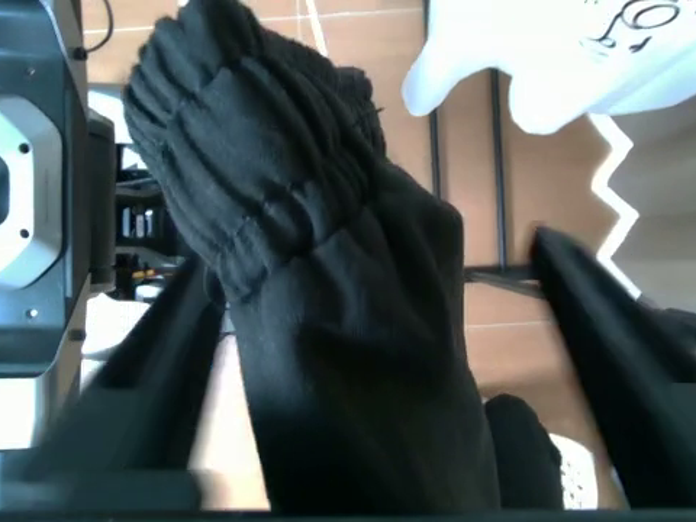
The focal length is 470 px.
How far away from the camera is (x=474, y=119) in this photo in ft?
3.841

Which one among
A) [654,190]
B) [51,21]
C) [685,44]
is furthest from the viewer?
[654,190]

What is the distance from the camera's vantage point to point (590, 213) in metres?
1.164

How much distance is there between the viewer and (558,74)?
0.665 m

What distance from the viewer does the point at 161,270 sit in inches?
37.90

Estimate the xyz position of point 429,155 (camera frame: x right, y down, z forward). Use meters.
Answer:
(0.209, -0.268, 1.180)

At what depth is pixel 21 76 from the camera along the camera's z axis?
339mm

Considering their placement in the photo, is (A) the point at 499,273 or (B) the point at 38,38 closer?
(B) the point at 38,38

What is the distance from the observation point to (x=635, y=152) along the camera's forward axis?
1.075 m

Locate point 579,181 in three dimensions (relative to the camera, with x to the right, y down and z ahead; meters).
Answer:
(0.586, -0.200, 1.165)

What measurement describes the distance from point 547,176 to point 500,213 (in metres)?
0.151

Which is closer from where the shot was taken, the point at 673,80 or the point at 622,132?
the point at 673,80

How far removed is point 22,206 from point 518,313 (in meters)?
1.088

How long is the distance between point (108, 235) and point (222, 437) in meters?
0.951

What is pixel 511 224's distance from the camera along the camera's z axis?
1.172 meters

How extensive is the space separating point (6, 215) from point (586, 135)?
1.222 meters

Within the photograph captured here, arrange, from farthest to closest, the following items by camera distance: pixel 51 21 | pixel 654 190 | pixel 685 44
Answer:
1. pixel 654 190
2. pixel 685 44
3. pixel 51 21

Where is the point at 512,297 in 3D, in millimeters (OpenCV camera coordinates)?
(417, 93, 1172)

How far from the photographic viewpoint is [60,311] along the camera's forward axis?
0.347 meters

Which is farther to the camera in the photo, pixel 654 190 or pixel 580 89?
pixel 654 190

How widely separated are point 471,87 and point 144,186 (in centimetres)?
81.6

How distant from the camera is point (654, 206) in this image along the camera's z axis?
39.89 inches

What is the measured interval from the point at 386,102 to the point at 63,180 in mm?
949
